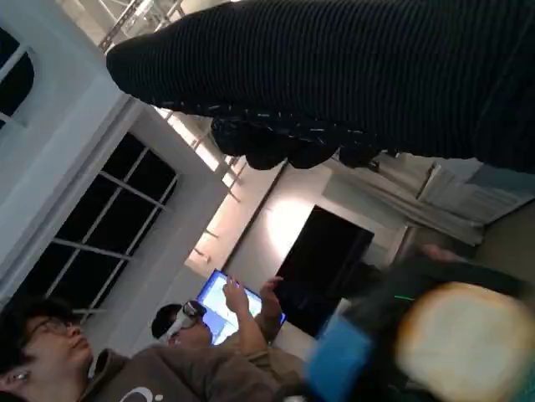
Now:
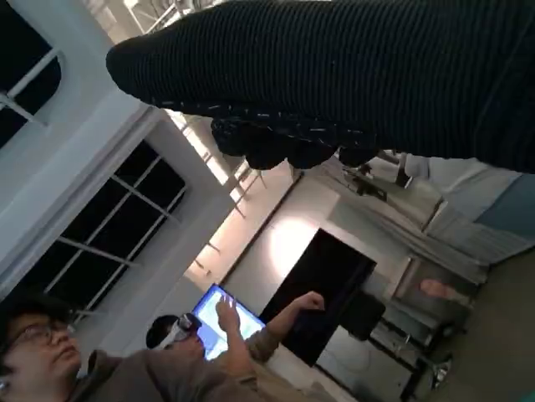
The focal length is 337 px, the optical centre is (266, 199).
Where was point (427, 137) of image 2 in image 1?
on the gripper
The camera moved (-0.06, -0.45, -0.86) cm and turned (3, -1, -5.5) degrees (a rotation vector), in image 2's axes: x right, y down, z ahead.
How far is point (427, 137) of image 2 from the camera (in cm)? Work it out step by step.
In image 1: it moves with the camera, so can't triangulate
Depth ≈ 6.3 cm
